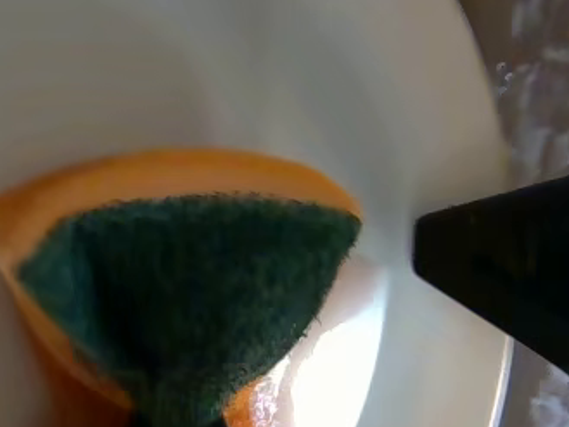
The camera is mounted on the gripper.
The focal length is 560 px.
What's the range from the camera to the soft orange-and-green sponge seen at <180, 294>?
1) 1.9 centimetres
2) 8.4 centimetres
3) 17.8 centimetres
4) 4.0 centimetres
2
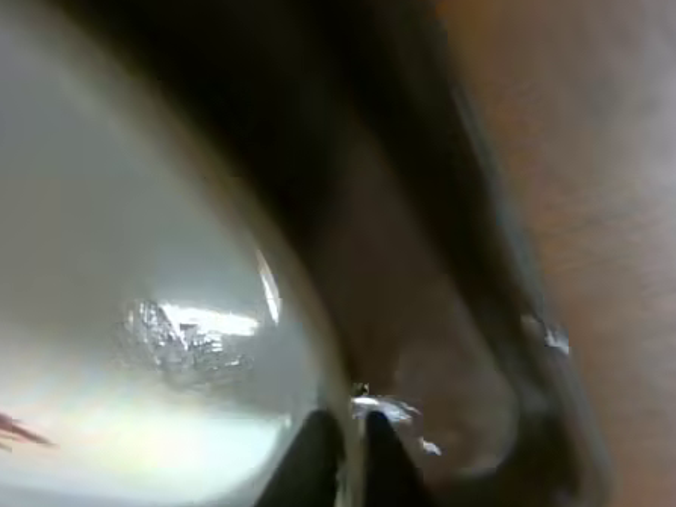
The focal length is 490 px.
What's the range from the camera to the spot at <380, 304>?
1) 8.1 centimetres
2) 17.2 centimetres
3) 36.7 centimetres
1
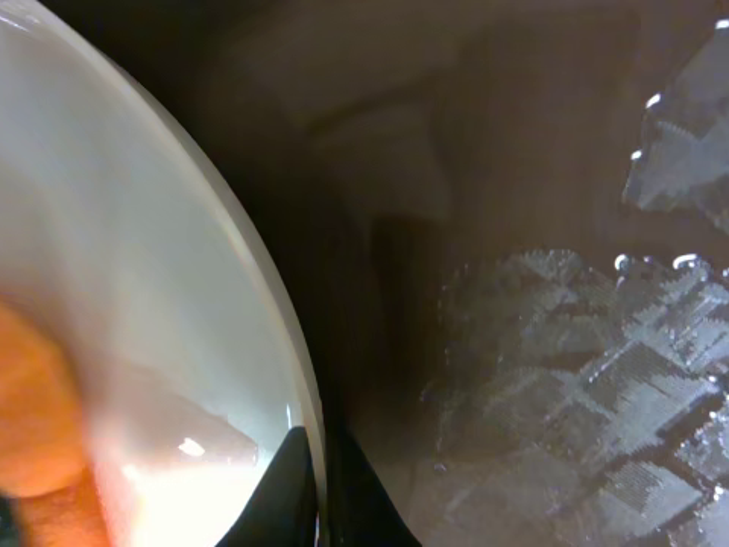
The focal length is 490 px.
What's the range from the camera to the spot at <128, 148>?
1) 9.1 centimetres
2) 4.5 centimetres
1
